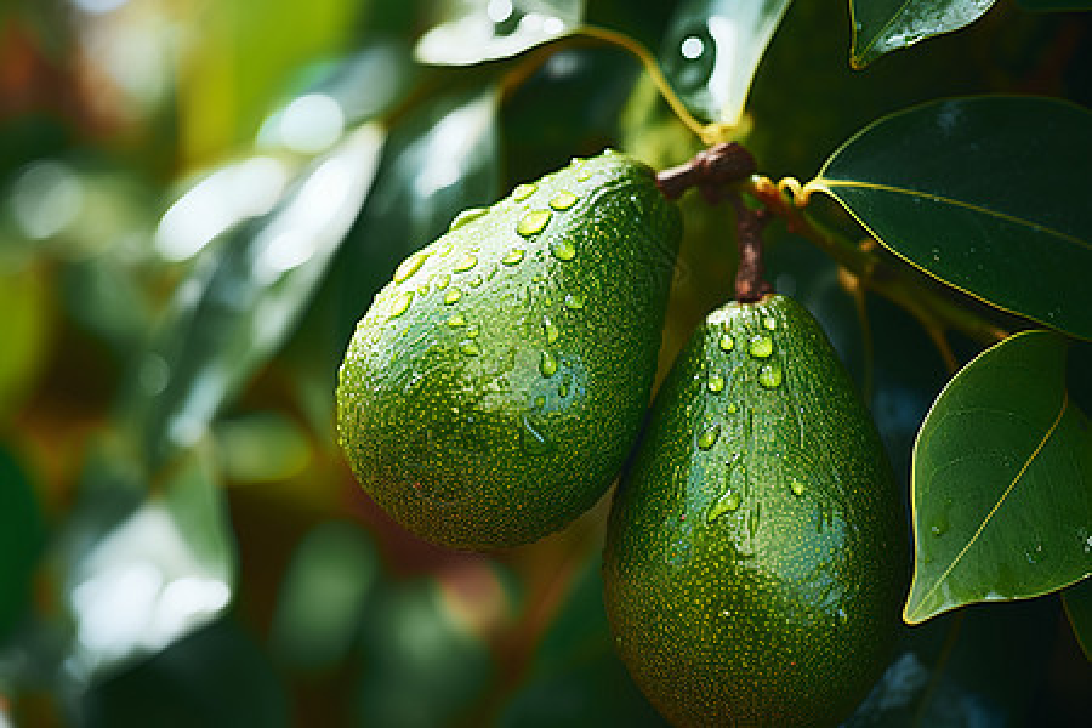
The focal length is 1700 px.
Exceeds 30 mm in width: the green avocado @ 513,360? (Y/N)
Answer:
Y.
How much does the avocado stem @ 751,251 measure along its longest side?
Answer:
My estimate is 26 mm.
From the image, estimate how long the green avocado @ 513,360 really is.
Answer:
Looks like 98 mm.
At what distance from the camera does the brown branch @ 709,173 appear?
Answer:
Around 423 mm.
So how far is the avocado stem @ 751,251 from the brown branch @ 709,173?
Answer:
Approximately 22 mm.
